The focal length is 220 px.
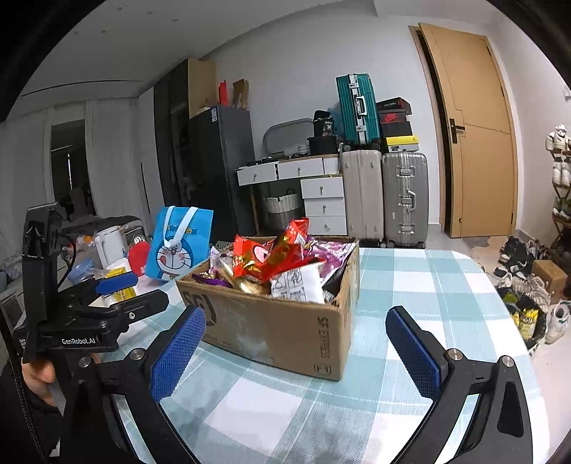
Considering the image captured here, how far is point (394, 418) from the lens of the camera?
0.156 m

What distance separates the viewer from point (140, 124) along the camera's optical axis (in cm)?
257.2

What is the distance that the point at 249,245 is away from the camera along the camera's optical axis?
29.1 cm

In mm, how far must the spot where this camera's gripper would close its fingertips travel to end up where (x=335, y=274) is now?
144

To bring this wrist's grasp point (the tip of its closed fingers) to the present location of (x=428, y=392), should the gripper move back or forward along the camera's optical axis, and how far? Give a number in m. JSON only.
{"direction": "back", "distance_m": 0.073}

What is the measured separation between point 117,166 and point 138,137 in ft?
1.948

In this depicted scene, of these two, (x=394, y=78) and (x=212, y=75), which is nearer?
(x=394, y=78)

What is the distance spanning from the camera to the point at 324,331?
19.2cm

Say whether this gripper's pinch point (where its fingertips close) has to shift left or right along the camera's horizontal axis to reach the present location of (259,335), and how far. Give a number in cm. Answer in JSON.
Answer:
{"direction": "left", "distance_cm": 4.1}

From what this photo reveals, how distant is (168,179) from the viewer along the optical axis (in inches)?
107.21

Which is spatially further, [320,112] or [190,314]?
[320,112]

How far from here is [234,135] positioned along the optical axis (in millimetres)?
2185

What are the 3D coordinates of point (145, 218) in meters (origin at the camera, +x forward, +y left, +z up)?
(3.150, 2.627, 0.502)

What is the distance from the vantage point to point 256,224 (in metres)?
2.508

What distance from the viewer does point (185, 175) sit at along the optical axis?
258.8 cm

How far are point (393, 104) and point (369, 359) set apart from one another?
82.99 inches

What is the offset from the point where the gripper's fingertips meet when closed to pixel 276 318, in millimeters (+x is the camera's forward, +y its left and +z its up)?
(79, 20, -34)

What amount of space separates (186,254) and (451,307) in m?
0.759

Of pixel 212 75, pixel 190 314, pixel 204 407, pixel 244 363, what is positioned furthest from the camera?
pixel 212 75

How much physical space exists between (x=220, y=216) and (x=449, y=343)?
2.523 meters

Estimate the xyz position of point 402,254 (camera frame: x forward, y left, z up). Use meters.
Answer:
(0.523, -0.276, -0.019)

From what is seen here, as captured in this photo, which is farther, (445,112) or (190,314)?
(445,112)

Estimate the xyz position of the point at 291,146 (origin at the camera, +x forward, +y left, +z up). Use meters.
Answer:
(2.299, 0.048, 1.131)

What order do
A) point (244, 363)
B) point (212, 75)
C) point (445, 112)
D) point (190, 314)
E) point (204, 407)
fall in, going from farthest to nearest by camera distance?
point (212, 75)
point (445, 112)
point (244, 363)
point (204, 407)
point (190, 314)

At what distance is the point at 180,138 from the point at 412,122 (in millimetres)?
2827

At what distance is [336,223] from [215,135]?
1.594 metres

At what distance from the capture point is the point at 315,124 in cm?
180.5
